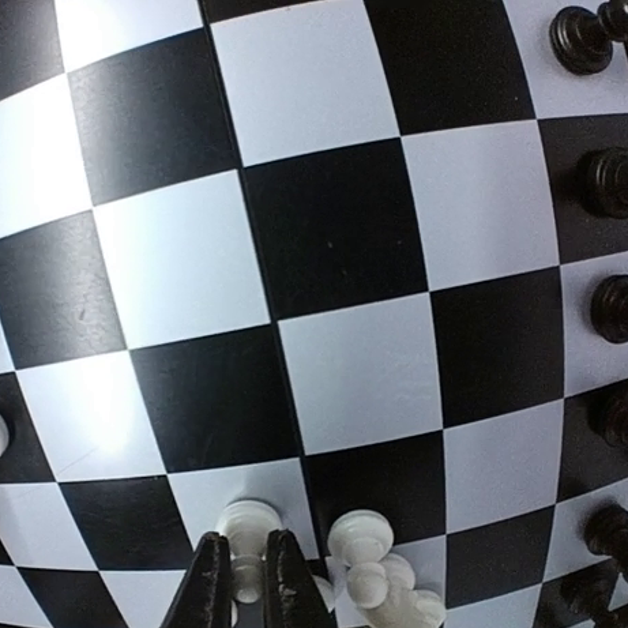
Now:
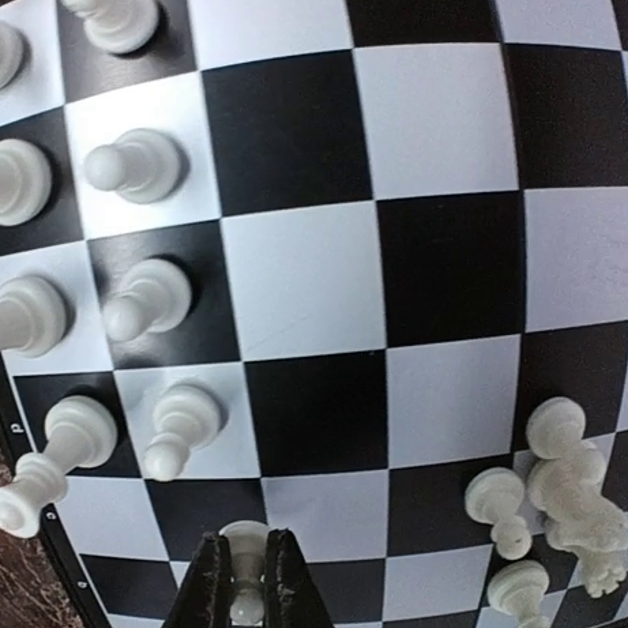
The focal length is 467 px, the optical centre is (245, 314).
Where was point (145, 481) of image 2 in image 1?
[17, 568]
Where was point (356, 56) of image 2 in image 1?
[95, 215]
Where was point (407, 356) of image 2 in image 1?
[188, 480]
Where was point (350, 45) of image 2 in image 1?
[90, 205]
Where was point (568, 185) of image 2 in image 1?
[333, 308]
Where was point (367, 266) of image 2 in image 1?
[133, 406]
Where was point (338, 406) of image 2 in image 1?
[140, 519]
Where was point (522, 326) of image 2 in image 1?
[299, 450]
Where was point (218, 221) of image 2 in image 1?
[14, 373]
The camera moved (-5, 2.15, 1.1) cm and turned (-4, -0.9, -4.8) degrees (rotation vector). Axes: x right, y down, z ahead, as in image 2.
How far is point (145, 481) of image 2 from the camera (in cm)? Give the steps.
Same point in image 1: (17, 568)
Lens distortion: too large to triangulate
Depth ≈ 11.7 cm
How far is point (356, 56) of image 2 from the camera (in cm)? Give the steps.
Same point in image 1: (95, 215)
Lens distortion: too large to triangulate
Depth ≈ 8.2 cm
